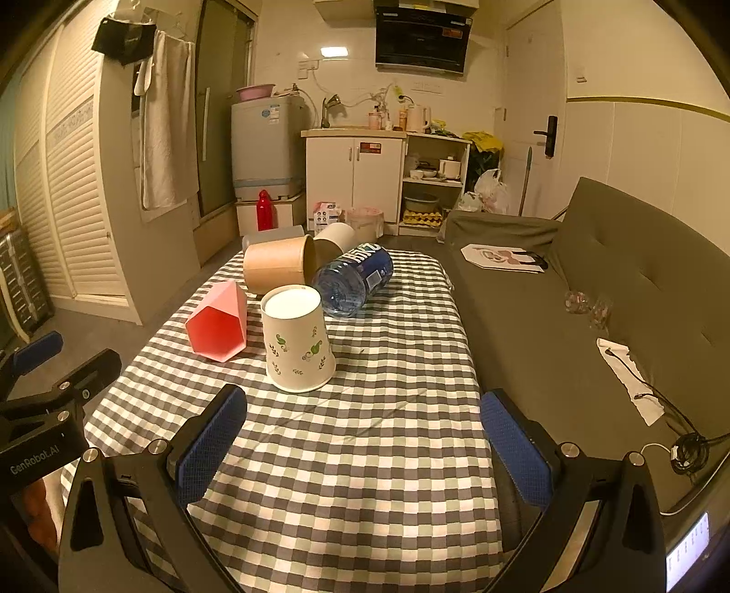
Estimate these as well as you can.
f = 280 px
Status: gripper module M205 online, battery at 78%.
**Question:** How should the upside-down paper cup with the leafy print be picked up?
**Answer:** Grip it gently around its sides so the thin paper doesn't get crushed.

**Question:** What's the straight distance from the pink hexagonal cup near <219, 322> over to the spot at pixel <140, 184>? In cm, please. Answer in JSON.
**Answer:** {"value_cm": 126.6}

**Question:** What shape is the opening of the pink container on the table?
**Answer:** Its opening is a hexagon.

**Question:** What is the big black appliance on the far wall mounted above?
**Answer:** The kitchen counter

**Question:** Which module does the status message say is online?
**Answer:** M205

